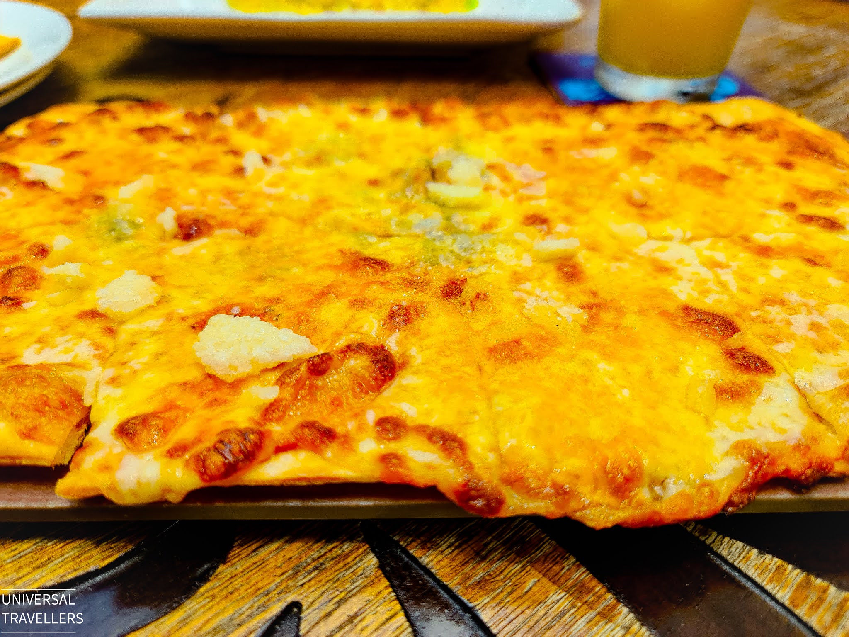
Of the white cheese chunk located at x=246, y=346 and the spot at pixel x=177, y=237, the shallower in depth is the white cheese chunk located at x=246, y=346.
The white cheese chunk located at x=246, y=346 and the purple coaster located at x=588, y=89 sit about 0.261 meters from each other.
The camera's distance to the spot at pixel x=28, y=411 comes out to 0.211 meters.
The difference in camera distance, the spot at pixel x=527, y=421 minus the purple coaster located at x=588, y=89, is -0.208 meters.
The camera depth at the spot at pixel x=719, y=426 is 0.212 meters.
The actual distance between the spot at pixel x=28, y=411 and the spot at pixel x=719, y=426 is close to 0.172 meters.
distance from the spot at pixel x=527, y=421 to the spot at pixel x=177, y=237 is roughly 0.133 meters
